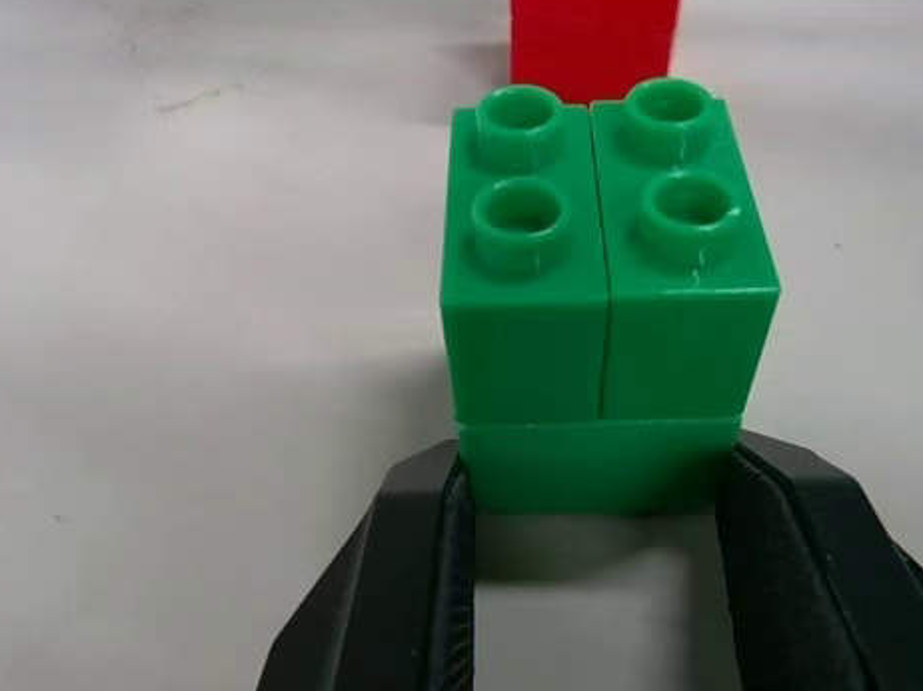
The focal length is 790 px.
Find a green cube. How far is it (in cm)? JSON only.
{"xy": [608, 280], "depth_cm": 7.7}
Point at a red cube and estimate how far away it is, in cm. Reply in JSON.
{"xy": [596, 10], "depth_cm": 13.5}
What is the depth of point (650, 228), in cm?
7.7
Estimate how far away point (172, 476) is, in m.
0.098
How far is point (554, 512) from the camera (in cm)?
9.2
